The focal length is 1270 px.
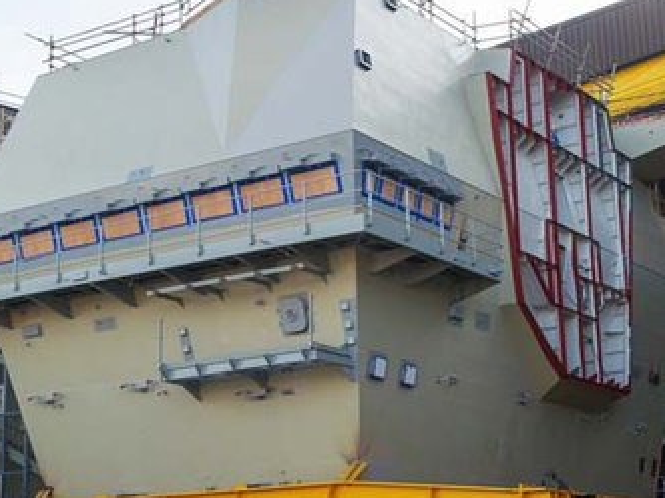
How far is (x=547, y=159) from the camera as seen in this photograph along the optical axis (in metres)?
24.0

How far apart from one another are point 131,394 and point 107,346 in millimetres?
993

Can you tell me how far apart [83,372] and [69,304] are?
1.28 meters

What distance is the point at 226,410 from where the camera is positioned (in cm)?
2125

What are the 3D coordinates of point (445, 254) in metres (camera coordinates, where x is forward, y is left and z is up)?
(20.32, -1.79, -0.08)

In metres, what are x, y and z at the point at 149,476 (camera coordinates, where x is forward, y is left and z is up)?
(22.33, 3.25, -4.05)

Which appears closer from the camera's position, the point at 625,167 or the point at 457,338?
the point at 457,338

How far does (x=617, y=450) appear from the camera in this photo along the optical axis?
26.3 metres

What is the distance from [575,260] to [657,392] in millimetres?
5527

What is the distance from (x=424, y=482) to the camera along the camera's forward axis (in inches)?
822

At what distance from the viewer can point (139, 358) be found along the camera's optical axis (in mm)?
22155

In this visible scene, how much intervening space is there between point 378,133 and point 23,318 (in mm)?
7828

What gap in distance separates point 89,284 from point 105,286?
27 cm

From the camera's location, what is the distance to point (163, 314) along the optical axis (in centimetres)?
2190

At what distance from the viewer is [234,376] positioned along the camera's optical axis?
20.8 meters

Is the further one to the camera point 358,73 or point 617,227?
point 617,227

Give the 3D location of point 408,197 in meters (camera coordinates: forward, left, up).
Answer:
(20.74, -1.24, 0.83)

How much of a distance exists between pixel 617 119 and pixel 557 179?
13438 mm

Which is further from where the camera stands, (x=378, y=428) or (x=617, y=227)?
(x=617, y=227)

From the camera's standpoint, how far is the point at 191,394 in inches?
846

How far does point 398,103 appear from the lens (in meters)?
21.6
